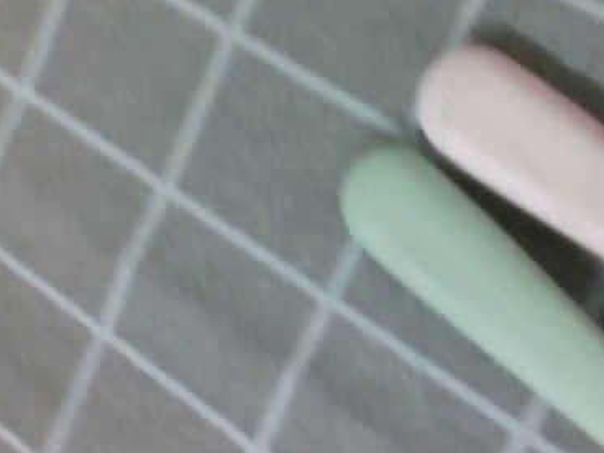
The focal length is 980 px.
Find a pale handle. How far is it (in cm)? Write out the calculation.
Position in the image: (416, 222)
Endpoints: (490, 354), (554, 284)
Apparent span = sqrt((554 - 490)^2 + (354 - 284)^2) = 95 px
Physical span ≈ 2.0 cm
Depth = focal length * physical span / apparent span = 980 * 2.0 / 95 = 20.6 cm
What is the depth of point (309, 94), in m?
0.232
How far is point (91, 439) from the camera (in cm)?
25.6
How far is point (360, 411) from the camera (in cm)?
22.4
